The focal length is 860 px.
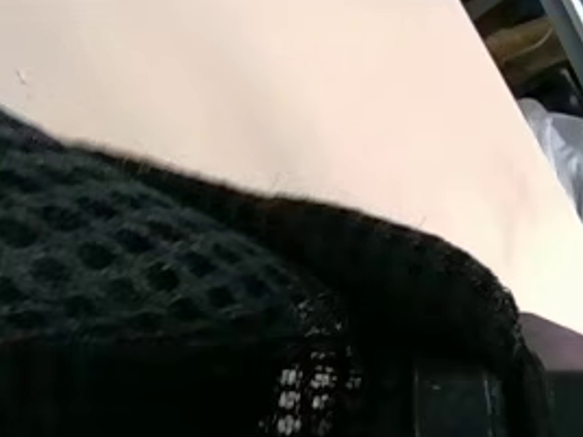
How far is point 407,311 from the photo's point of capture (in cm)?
8.1

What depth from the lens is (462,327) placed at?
7.5 cm

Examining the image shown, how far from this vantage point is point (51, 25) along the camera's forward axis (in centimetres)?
28.7

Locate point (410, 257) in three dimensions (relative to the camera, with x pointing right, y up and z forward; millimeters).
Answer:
(11, -4, 81)

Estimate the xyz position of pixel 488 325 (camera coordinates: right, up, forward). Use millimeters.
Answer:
(18, -9, 75)

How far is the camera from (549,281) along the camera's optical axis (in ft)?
1.840

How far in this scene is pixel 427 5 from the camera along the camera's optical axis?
2.047 ft

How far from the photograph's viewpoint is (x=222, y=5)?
38.2 centimetres

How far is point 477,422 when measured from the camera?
0.066m

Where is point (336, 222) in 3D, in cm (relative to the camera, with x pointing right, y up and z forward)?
(0.5, 0.0, 8.9)

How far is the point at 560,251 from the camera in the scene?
2.000ft

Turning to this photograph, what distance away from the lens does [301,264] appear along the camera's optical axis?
92 mm
